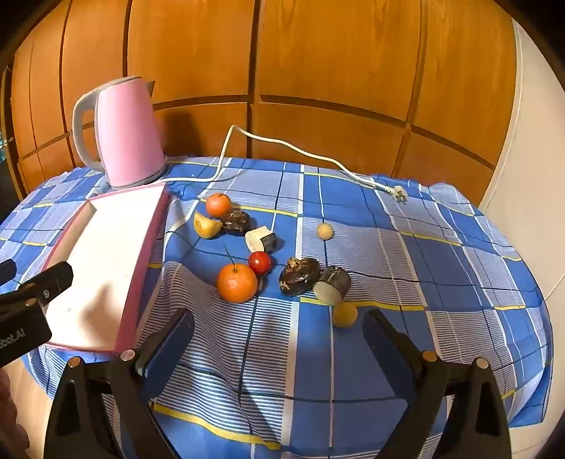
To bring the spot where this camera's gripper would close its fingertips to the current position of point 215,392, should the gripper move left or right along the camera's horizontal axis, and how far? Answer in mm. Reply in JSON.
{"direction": "left", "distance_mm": 47}

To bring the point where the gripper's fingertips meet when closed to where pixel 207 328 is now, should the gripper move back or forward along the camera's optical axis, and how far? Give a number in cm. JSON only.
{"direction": "forward", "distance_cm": 4.8}

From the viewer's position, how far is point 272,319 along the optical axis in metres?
0.21

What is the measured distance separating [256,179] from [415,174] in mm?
431

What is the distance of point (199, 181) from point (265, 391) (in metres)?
0.38

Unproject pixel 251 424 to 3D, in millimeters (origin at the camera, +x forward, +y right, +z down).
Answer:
(122, -20, 134)

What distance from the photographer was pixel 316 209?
1.184 ft

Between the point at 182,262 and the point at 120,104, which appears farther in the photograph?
the point at 120,104

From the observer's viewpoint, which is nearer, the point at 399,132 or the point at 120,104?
the point at 120,104

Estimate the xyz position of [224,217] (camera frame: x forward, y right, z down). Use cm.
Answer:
(29.0, -7.4, -4.0)

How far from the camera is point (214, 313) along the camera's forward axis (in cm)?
20.1

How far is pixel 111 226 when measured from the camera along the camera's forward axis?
0.28 m

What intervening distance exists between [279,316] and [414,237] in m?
0.28

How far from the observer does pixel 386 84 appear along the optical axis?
34.7cm

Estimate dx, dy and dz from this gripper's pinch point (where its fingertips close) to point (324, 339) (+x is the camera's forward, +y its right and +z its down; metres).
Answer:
(0.064, 0.044, 0.053)

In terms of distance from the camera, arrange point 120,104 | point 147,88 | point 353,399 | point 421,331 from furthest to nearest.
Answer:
point 147,88 → point 120,104 → point 421,331 → point 353,399

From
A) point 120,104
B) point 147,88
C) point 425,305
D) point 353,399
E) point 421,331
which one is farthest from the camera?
point 147,88

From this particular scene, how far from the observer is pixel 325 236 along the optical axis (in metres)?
0.30

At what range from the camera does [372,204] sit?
0.39 meters

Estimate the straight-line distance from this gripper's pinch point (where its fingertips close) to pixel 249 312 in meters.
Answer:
0.09

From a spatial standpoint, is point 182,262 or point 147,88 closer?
point 182,262

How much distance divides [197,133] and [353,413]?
0.62 meters

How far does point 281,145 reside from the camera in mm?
490

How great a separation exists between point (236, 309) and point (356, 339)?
0.413 feet

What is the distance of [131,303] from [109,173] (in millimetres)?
350

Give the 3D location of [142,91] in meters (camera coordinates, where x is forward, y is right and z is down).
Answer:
(0.283, -0.267, -0.306)

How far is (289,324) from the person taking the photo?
0.20m
